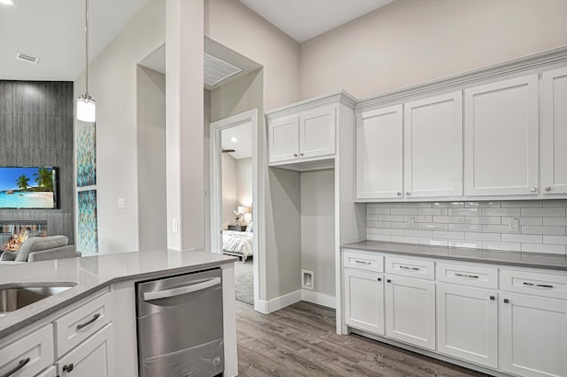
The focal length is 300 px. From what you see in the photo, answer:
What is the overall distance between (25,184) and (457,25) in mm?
7180

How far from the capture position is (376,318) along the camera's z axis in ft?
8.94

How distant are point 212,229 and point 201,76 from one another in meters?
2.22

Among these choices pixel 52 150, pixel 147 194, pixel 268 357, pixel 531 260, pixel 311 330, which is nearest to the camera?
pixel 531 260

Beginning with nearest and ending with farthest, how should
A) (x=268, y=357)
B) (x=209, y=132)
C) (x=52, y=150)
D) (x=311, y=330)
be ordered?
(x=268, y=357) → (x=311, y=330) → (x=209, y=132) → (x=52, y=150)

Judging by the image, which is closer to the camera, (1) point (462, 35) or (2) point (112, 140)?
(1) point (462, 35)

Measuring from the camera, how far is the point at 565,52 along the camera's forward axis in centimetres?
209

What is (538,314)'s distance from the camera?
2.00 meters

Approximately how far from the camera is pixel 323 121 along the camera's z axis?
3102 mm

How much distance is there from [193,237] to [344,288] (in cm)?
155

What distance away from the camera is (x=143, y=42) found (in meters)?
3.45

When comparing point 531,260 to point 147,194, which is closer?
point 531,260

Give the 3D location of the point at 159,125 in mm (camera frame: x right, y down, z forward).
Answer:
(-1545, -783, 3743)

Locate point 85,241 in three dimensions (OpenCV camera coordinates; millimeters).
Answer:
(-3284, 871, 4952)

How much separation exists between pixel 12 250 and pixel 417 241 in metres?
6.82

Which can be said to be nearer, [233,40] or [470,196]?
[470,196]

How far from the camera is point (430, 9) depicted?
303cm

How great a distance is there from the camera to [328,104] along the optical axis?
3042 mm

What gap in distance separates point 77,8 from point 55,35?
0.87 meters

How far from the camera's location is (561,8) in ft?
7.75

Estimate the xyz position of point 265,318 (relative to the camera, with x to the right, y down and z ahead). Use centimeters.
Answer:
(-21, 148, 338)

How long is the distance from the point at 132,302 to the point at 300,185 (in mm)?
2614

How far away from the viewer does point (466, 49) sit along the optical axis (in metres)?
2.80
